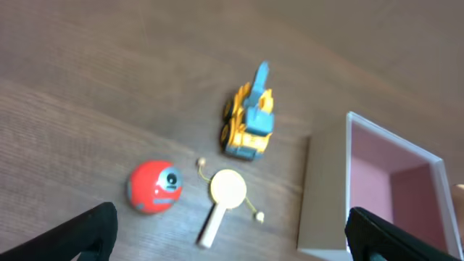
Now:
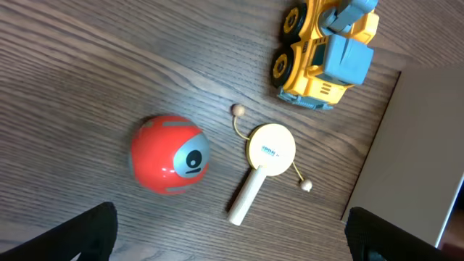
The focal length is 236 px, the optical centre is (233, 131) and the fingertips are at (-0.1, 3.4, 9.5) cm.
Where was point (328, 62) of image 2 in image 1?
[247, 119]
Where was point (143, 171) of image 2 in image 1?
[137, 192]
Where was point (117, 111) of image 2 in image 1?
[118, 165]
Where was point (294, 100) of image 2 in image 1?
[236, 150]
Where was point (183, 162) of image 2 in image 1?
[165, 180]
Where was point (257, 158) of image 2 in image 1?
[217, 194]
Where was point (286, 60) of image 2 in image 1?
[227, 128]
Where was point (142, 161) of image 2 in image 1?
[137, 185]
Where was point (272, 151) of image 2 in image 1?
[228, 189]
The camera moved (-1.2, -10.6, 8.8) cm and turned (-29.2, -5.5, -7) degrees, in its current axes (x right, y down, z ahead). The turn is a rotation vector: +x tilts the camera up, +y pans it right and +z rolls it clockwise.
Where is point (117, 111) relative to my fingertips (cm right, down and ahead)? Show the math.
Match in image 1: (118, 165)
Lens distortion: small
Without the rotation = (118, 165) rotated by (29.2, 5.5, 7) degrees = (142, 28)
Disparity in y = 28 − 111 = -83 px
Pixels from centre = 28 − 131 = -103 px
Depth = (focal length × move down − pixels from centre × move ahead) ÷ disparity = (236 × (-10.6) − (-103) × 8.8) ÷ (-83) = (-2501.6 − (-906.4)) ÷ (-83) = -1595.2 ÷ (-83) = 19.2 cm
Right of the camera = (x − centre x) × depth ÷ focal length = (117 − 233) × 19.2 ÷ 236 = -9.4 cm
Down from the camera = (y − centre y) × depth ÷ focal length = (111 − 131) × 19.2 ÷ 236 = -1.6 cm
From the fingertips = (right, down, depth) − fingertips = (-9.4, -1.6, 19.2) − (-0.1, 3.4, 9.5) = (-9.3, -5.0, 9.7) cm
Between the fingers? no
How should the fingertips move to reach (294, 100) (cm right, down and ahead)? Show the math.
Match in image 1: (236, 150)
Lens distortion: small
Without the rotation = (236, 150) rotated by (29.2, 5.5, 7) degrees = (266, 25)
Disparity in y = 25 − 100 = -75 px
Pixels from centre = 25 − 131 = -106 px
Depth = (focal length × move down − pixels from centre × move ahead) ÷ disparity = (236 × (-10.6) − (-106) × 8.8) ÷ (-75) = (-2501.6 − (-932.8)) ÷ (-75) = -1568.8 ÷ (-75) = 20.9 cm
Right of the camera = (x − centre x) × depth ÷ focal length = (294 − 233) × 20.9 ÷ 236 = 5.4 cm
Down from the camera = (y − centre y) × depth ÷ focal length = (100 − 131) × 20.9 ÷ 236 = -2.7 cm
From the fingertips = (right, down, depth) − fingertips = (5.4, -2.7, 20.9) − (-0.1, 3.4, 9.5) = (5.5, -6.1, 11.4) cm
Between the fingers? no
